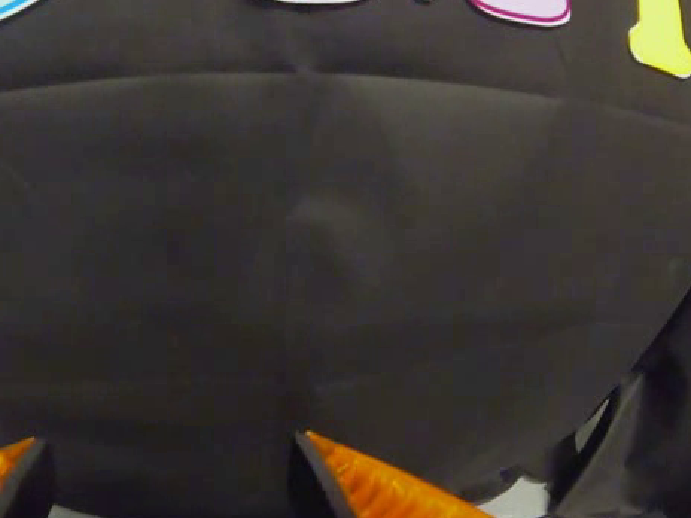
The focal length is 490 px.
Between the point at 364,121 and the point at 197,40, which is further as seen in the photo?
the point at 364,121

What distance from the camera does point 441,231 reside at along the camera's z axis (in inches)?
21.34

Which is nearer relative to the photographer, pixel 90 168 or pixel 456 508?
pixel 456 508

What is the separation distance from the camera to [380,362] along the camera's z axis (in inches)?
24.64

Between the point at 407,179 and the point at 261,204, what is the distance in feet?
0.501

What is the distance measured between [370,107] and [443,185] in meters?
0.129

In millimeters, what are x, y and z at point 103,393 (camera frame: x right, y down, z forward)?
(-282, 192, 515)

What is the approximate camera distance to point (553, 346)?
0.751m

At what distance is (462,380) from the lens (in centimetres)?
71.3

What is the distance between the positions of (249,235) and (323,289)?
0.116 m

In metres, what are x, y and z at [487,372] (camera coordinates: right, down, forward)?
(0.233, 0.195, 0.726)

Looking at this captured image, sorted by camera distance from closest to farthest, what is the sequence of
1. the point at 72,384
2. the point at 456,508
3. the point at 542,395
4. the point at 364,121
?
the point at 456,508 < the point at 364,121 < the point at 72,384 < the point at 542,395

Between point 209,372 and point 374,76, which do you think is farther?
point 209,372

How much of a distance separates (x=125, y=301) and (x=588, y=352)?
0.790 m

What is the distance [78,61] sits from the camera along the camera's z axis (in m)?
0.318

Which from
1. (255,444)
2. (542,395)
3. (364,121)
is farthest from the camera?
(542,395)

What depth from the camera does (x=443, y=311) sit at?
2.010 feet

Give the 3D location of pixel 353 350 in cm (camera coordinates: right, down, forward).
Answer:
(1.4, 12.8, 59.9)

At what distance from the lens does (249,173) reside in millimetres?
430

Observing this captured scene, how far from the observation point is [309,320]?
549mm

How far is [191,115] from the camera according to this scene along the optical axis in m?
0.380

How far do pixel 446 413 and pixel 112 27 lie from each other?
0.745 meters

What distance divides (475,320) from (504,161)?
0.805 ft
